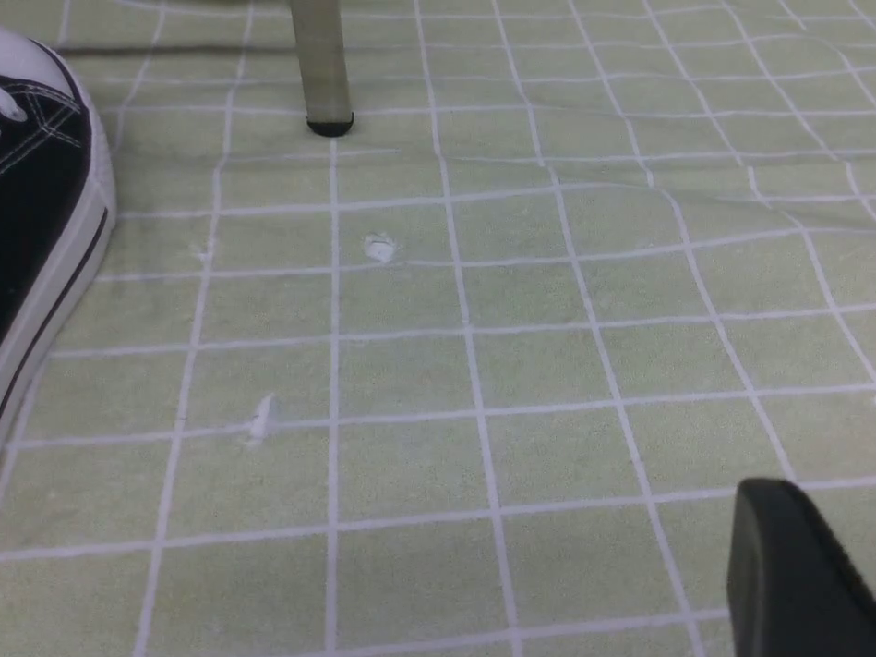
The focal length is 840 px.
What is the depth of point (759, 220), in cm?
36.0
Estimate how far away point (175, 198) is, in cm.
36.5
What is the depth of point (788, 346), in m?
0.30
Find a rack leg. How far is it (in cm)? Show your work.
Location: (322, 66)
Edges: (300, 70), (345, 64)
Size in pixels = sqrt((345 - 300)**2 + (70 - 64)**2) = 45 px
Real size ~ 2.1 cm
Distance = focal length * real size / size in pixels = 840 * 2.1 / 45 = 39.2 cm
